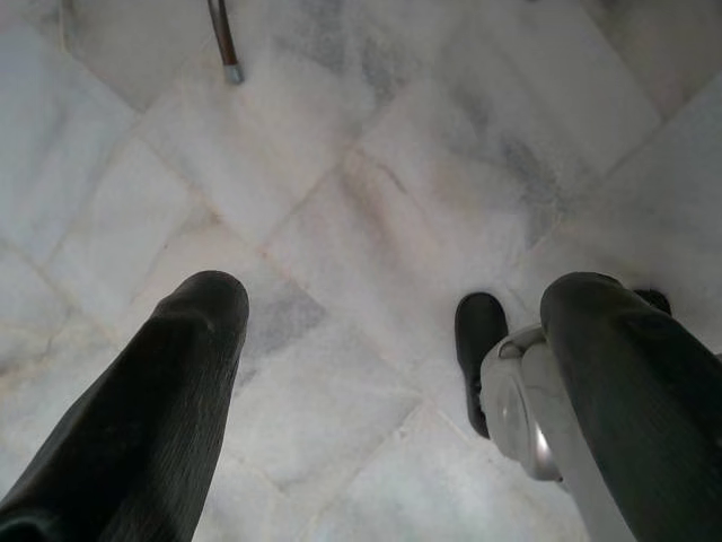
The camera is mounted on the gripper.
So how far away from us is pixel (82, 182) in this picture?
25.7 inches

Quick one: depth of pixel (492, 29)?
23.5 inches

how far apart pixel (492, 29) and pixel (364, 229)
12.2 inches

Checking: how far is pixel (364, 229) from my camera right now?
24.1 inches

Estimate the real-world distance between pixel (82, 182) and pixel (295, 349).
15.3 inches

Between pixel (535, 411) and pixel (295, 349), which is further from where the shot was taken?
pixel (295, 349)

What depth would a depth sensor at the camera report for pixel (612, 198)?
22.9 inches

